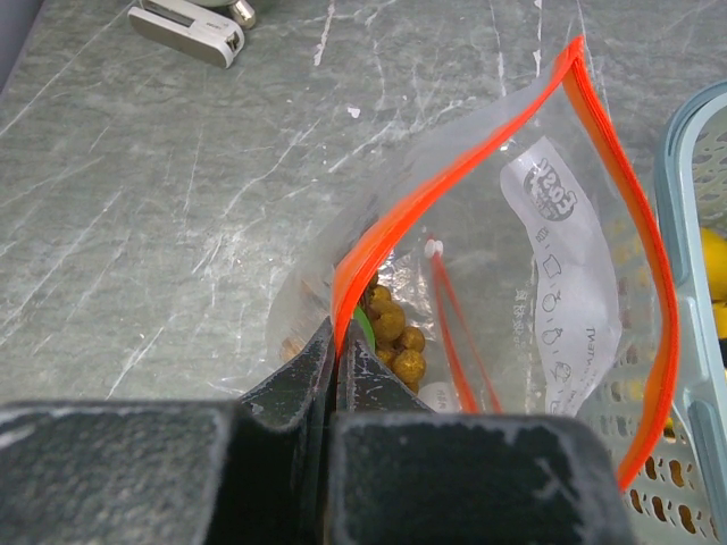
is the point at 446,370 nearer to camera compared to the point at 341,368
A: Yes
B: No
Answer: B
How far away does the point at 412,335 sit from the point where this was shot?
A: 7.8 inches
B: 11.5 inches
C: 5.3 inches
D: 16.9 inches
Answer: B
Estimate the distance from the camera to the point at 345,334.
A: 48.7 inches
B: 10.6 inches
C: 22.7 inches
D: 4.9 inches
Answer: D
